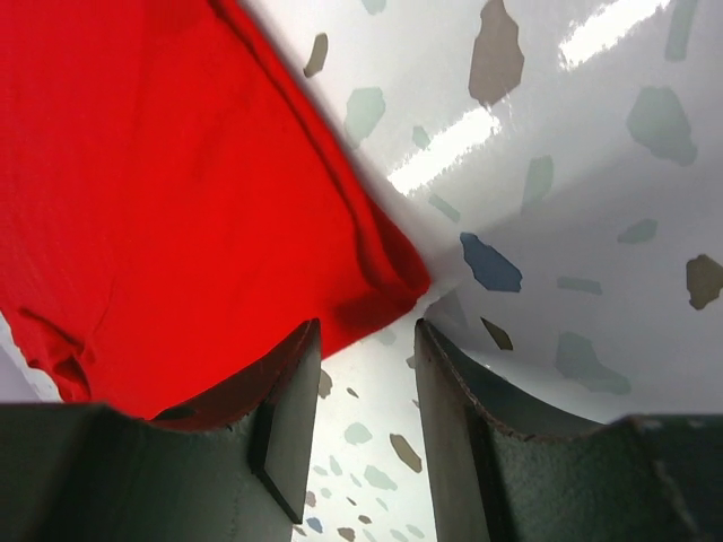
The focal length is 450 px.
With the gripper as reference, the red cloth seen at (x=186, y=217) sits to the left.
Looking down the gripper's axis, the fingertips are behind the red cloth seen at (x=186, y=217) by 7.1 cm.
